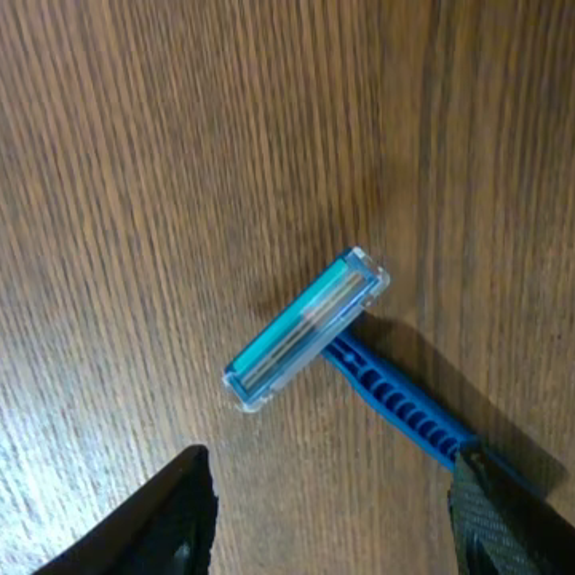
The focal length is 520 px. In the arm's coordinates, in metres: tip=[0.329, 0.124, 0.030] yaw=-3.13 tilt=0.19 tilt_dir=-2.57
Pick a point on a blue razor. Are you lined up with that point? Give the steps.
Blue razor: at (309, 333)
Where the gripper would land: (306, 361)
Offset right in the picture: about -0.001 m
Offset up in the picture: about 0.017 m
Picture right, in the arm's axes = (cos(yaw), sin(yaw)) = (cos(-3.13), sin(-3.13)) = (-1.000, -0.012)
Picture up, in the arm's axes = (-sin(yaw), cos(yaw)) = (0.012, -1.000)
Move = offset right * picture right + offset up * picture up = -0.001 * (-1.000, -0.012) + 0.017 * (0.012, -1.000) = (0.001, -0.017) m
Goal = tip + move = (0.329, 0.124) + (0.001, -0.017) = (0.330, 0.107) m
Distance to move = sqrt(0.001^2 + (-0.017)^2) = 0.017 m
Lined up (within 0.02 m)? 0.017 < 0.02, so yes
